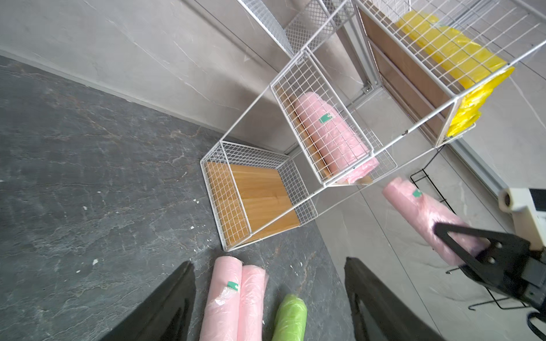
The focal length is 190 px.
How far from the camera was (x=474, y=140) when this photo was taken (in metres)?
0.521

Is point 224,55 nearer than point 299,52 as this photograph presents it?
No

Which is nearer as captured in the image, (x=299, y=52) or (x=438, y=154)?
(x=299, y=52)

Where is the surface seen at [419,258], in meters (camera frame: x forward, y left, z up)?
(0.574, -0.424, -0.237)

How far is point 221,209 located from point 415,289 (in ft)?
1.950

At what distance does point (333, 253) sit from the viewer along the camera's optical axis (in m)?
0.730

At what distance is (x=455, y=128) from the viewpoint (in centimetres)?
33.2

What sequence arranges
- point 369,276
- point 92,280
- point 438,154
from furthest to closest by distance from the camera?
point 438,154 > point 92,280 > point 369,276

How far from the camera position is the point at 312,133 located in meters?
0.295

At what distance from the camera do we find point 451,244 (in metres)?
0.273

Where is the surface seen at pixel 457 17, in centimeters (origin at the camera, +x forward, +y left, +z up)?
(56.1, -54.5, 42.3)

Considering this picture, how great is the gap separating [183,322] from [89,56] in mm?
456

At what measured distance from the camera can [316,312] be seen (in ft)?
1.587

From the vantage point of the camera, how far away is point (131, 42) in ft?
1.114

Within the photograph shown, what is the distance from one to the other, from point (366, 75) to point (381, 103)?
0.400ft

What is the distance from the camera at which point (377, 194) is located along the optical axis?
666 millimetres

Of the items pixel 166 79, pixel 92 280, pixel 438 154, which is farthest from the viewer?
pixel 438 154

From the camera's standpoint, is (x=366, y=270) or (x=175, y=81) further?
(x=175, y=81)

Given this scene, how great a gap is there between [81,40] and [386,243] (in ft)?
2.826

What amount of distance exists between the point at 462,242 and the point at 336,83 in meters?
0.508

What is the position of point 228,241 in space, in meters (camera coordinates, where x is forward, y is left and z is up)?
(0.378, 0.085, -0.127)

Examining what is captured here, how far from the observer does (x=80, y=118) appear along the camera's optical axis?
307 mm

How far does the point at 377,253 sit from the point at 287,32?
658mm
